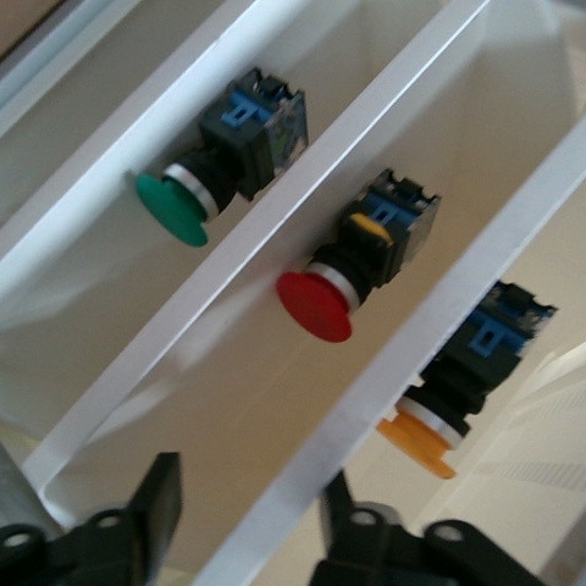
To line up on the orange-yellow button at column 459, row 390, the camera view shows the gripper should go up.
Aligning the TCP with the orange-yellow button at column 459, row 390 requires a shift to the right.
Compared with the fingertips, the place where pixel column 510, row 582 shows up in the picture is lower.
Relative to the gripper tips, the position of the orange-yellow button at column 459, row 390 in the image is higher.
